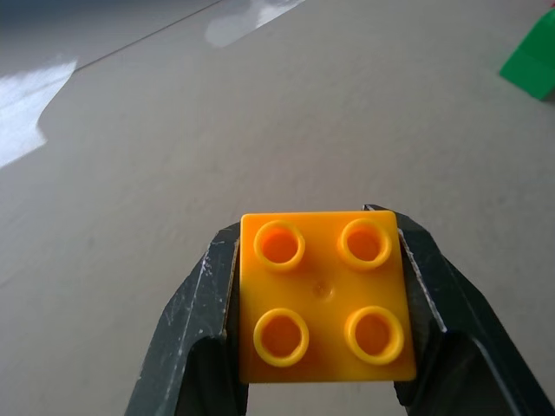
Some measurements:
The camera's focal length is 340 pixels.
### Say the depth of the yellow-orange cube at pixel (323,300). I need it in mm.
Estimated at 67 millimeters.

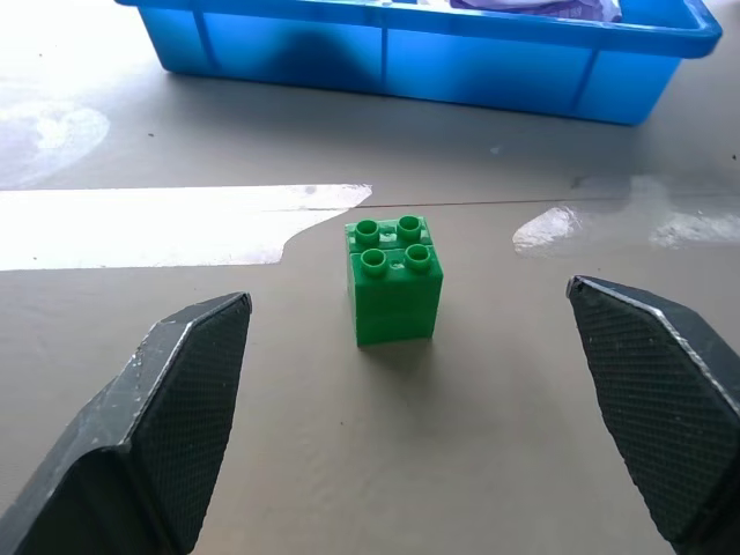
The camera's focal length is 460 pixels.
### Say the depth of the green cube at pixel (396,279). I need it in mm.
Estimated at 149 millimeters.

